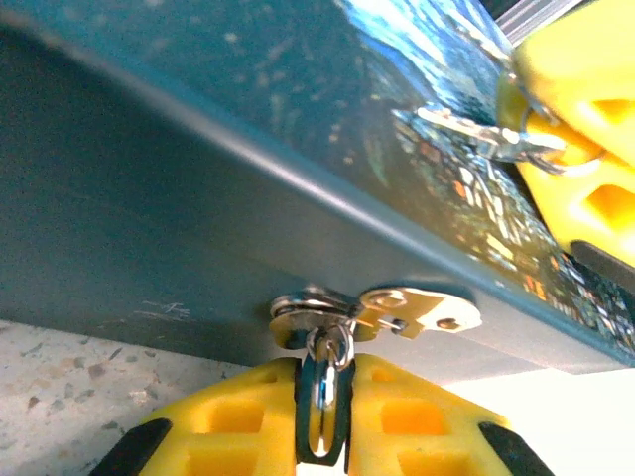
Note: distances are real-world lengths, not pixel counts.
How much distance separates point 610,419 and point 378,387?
0.314 m

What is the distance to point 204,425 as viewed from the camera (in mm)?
63

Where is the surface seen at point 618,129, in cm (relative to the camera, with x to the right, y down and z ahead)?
(4.9, -1.7, 6.2)

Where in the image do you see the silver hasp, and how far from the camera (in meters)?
(416, 309), 0.063 meters

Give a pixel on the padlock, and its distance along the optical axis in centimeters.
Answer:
(319, 436), 7.1 centimeters

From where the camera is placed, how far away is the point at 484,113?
8.2 centimetres

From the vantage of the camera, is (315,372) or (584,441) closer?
(315,372)

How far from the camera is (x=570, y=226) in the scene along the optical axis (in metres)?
0.080

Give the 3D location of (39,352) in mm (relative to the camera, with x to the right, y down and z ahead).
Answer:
(-56, 23, 76)

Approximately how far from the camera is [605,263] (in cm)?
8.1

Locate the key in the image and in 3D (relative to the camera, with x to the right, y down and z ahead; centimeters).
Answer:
[466, 129], at (2.6, -1.9, 6.8)

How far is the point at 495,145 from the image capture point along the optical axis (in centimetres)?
7.0

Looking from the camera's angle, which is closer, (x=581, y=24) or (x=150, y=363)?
(x=581, y=24)

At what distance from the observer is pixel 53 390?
7.5cm

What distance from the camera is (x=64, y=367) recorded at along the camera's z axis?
78mm

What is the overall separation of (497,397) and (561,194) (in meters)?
0.149

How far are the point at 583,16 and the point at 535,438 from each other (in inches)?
8.06

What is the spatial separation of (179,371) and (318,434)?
0.041 metres

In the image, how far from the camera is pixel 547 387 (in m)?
0.233
